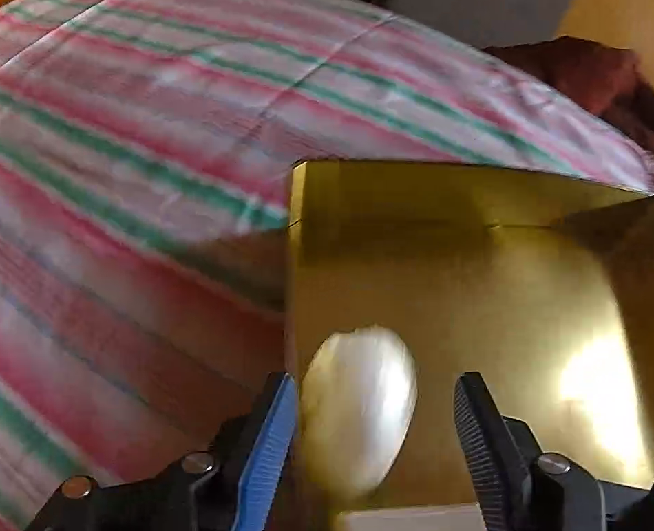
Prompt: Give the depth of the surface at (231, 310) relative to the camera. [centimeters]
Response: 21.8 cm.

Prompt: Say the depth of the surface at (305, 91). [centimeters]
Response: Close to 32.7 cm.

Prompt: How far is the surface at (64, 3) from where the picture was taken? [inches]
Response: Approximately 16.0 in.

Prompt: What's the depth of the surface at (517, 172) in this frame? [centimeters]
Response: The camera is 22.9 cm from the surface at (517, 172).

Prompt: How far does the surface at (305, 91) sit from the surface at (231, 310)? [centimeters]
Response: About 20.0 cm apart.

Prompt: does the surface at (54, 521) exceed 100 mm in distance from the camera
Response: No.

